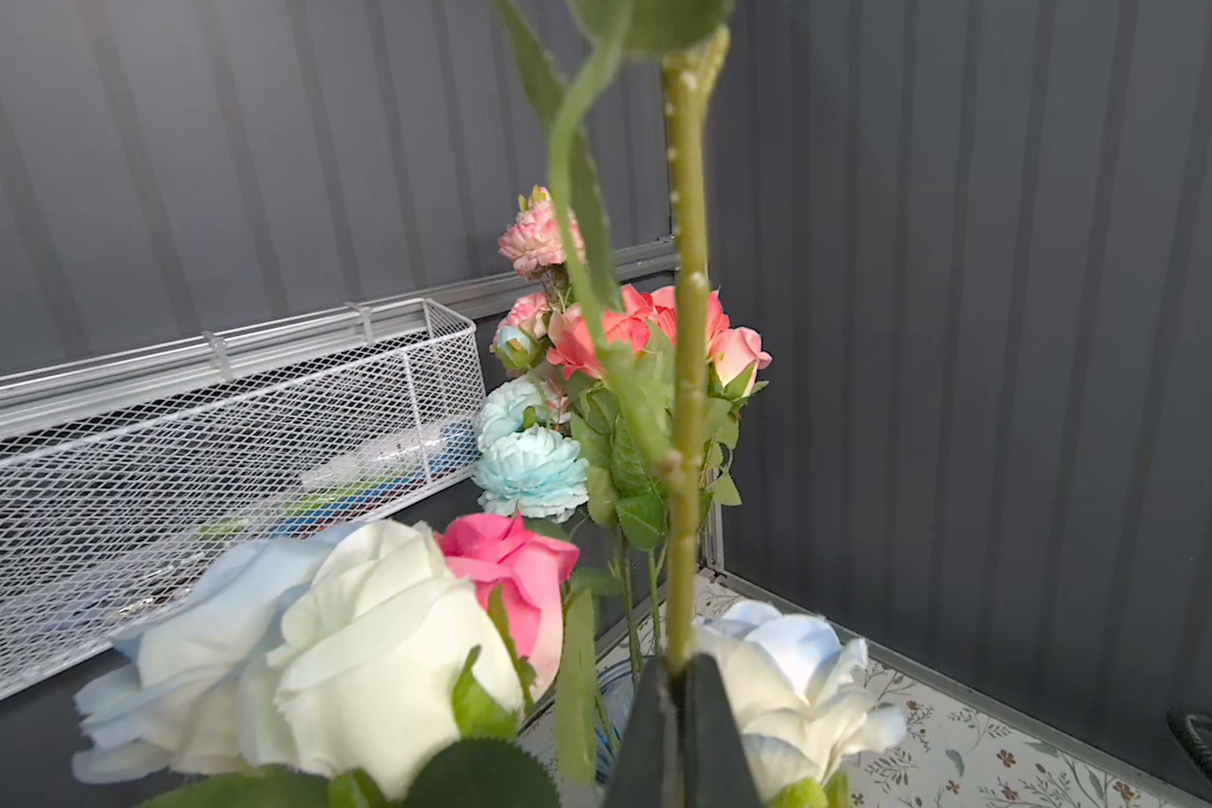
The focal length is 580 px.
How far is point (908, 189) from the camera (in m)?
0.592
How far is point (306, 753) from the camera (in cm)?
11.8
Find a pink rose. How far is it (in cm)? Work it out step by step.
Position in the image: (736, 350)
Edge pixels: (720, 384), (755, 331)
Span in the image = sqrt((755 - 720)^2 + (384 - 331)^2) = 64 px
True span: about 4.9 cm
Distance = focal length * true span / span in the image = 580 * 4.9 / 64 = 44.4 cm
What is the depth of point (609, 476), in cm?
40.5
